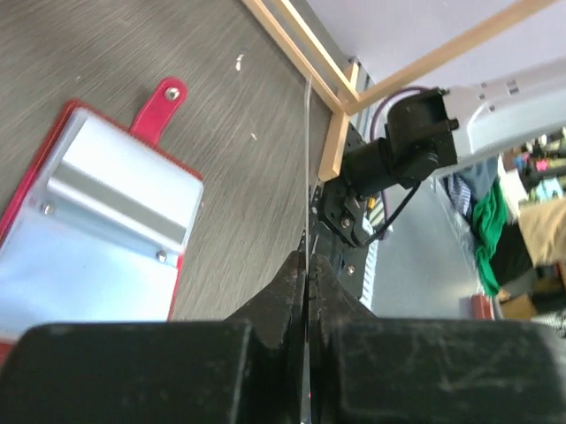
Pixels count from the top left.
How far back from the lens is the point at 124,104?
286 mm.
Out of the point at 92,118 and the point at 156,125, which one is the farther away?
The point at 156,125.
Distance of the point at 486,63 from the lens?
633 mm.
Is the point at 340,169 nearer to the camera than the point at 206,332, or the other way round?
The point at 206,332.
